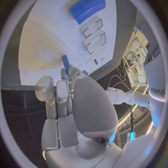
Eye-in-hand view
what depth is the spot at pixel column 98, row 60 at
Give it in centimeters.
23.4 cm
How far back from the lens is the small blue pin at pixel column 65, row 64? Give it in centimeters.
12.3 cm
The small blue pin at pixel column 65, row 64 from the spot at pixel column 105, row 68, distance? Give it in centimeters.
40.5 cm
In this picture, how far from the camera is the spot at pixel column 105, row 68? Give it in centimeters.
41.5 cm
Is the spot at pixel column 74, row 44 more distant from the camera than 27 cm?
no
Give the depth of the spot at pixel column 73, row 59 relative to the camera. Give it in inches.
6.6 in
